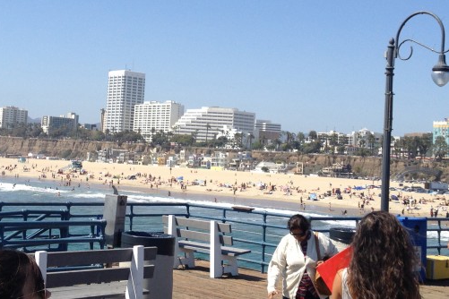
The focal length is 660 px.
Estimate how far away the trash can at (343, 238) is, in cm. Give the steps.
Opposite edges: (329, 232), (355, 232)
True size ~ 30.0 cm
Size in pixels = 355 - 329 = 26 px
Distance from the camera = focal length * true size / size in pixels = 660 * 30.0 / 26 = 761.5 cm
